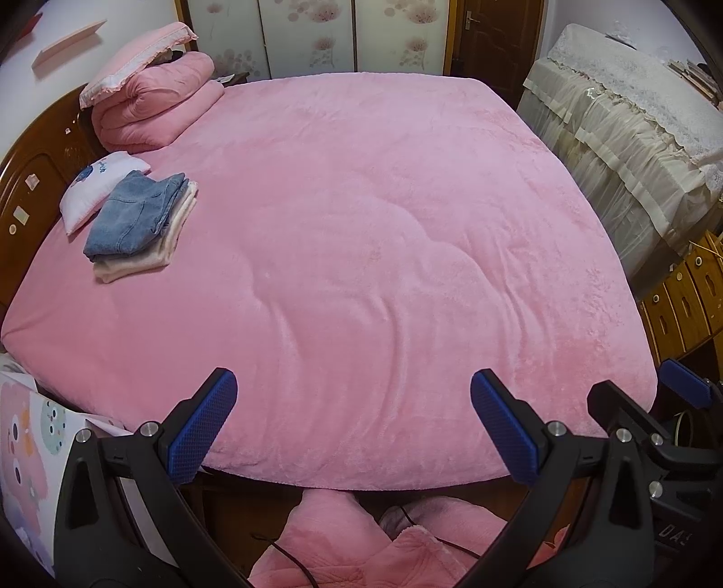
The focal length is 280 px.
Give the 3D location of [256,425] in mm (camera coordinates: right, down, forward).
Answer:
(-171, 219, 415)

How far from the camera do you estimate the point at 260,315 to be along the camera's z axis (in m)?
0.52

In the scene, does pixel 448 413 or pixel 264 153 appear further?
pixel 264 153

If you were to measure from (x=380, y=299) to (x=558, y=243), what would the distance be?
52.3cm

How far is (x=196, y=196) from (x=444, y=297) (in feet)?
2.52

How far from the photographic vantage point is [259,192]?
710 millimetres

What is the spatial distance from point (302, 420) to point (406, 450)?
17.5cm

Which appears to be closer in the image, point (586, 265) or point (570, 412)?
point (570, 412)

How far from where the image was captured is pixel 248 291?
0.55 metres

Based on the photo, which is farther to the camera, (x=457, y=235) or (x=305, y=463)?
(x=457, y=235)

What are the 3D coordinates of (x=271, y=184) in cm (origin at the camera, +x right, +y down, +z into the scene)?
(-24.5, -32.2, 72.4)

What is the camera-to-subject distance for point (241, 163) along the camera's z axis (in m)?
0.79

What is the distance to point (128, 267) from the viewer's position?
593mm

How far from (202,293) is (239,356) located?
18.8 cm

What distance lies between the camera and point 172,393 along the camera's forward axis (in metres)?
0.44

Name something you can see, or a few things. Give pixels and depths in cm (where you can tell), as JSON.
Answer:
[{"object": "wide bed", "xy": [361, 253], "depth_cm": 58.3}, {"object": "pink frilled pillow", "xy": [135, 54]}, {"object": "rolled pink quilt", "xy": [153, 106]}, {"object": "folded cream garment", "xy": [149, 260], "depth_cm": 59.2}, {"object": "dark wooden headboard", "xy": [32, 180]}, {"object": "small white pillow", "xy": [92, 180]}]

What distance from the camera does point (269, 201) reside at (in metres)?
0.69

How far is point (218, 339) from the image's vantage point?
0.50 m
